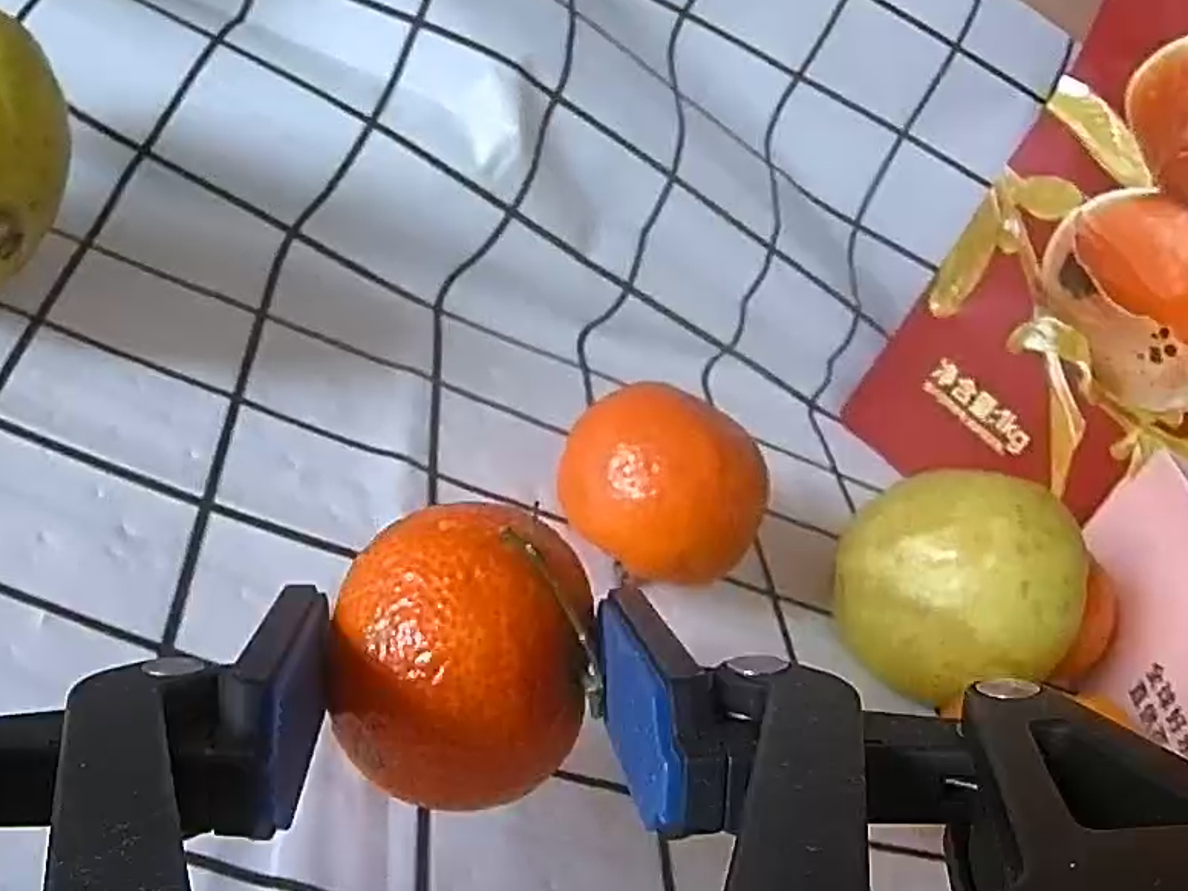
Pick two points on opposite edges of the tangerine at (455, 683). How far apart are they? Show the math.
Actual size: about 4.1 cm
Edges: (446, 807), (470, 503)
Size in pixels = sqrt((470 - 446)^2 + (807 - 503)^2) = 305 px
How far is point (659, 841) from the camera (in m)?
0.192
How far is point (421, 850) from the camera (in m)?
0.170
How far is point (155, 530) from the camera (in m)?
0.204
